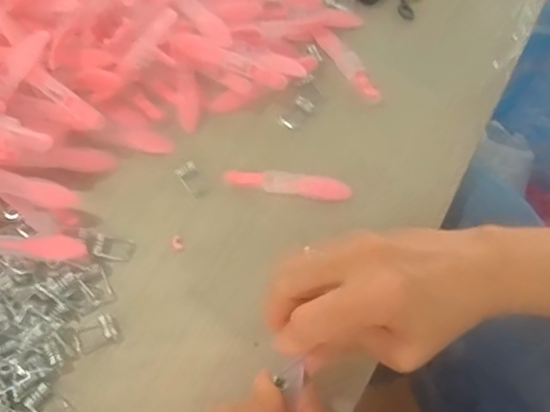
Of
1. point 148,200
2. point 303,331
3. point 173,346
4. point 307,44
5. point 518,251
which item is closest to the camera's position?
point 303,331

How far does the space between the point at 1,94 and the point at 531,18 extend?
36.4 centimetres

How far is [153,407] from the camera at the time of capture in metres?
0.306

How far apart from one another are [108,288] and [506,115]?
1032 mm

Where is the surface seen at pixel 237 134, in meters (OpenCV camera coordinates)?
(-0.025, -0.047, 0.373)

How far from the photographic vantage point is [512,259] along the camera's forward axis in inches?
11.30

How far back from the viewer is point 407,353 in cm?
27.2

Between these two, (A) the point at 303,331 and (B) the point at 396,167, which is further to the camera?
(B) the point at 396,167

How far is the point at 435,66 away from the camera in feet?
1.280

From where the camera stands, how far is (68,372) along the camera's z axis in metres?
0.312

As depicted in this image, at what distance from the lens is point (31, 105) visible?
1.174 ft

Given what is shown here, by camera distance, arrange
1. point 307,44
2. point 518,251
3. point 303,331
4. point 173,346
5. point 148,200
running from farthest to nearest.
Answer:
point 307,44
point 148,200
point 173,346
point 518,251
point 303,331

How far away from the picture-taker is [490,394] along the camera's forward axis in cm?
38.0

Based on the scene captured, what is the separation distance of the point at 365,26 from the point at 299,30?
48 millimetres

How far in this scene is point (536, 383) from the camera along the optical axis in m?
0.379

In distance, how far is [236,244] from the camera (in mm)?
341

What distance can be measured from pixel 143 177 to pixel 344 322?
6.50 inches

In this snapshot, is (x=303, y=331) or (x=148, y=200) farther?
(x=148, y=200)

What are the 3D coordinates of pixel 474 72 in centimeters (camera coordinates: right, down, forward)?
(13.8, -9.2, 38.8)

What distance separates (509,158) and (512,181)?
0.035 meters

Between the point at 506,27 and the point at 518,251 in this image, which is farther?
the point at 506,27

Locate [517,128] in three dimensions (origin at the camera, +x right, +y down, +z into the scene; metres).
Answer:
(0.500, -0.160, 1.159)

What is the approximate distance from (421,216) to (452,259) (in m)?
0.072
